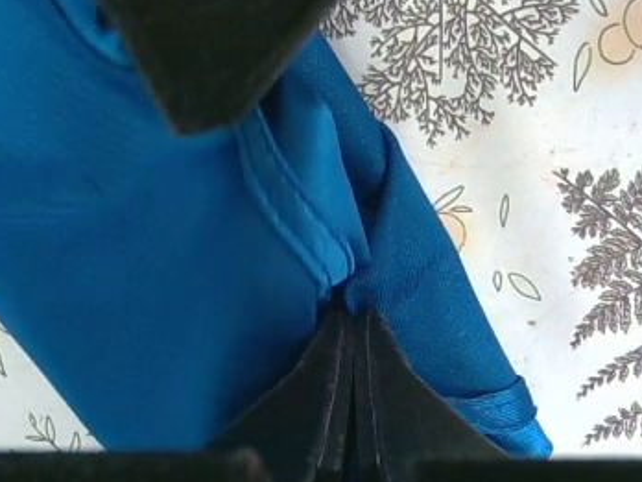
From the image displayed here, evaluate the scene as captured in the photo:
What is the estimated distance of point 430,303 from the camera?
0.485ft

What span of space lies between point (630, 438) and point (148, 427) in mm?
111

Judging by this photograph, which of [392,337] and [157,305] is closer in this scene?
[392,337]

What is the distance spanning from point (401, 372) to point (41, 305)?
0.084 m

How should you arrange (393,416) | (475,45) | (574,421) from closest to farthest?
(393,416)
(475,45)
(574,421)

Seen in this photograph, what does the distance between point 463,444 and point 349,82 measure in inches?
3.26

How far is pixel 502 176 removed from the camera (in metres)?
0.150

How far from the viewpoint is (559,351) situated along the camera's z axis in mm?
161

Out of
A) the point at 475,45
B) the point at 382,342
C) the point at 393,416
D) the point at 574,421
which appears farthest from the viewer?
the point at 574,421

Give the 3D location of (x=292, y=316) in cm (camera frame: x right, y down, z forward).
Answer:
(-0.5, 1.5, 14.3)

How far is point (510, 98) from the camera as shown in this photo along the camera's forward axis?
0.478ft

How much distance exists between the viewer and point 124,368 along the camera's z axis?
15.5 centimetres

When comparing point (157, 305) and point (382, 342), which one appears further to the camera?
point (157, 305)

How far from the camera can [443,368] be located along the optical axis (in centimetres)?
15.2

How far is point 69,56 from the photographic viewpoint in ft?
0.458

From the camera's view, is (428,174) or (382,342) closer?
(382,342)

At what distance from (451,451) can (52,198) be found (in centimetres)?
10.1

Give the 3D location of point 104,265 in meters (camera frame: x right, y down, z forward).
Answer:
(-0.044, 0.005, 0.150)

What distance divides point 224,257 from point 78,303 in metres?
0.033

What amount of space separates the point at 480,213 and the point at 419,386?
0.061 m

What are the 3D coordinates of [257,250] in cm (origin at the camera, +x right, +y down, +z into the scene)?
(-1.2, 0.2, 14.3)

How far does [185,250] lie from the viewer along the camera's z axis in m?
0.147

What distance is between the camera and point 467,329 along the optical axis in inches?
6.04
